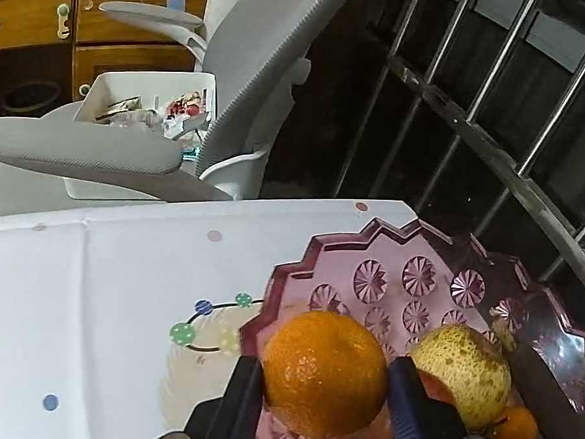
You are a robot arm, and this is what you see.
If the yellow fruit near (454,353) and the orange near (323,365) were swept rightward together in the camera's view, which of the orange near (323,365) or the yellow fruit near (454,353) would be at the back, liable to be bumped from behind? the orange
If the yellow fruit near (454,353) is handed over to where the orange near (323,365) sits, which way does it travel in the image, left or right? left
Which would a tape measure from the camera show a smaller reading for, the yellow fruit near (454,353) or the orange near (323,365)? the orange
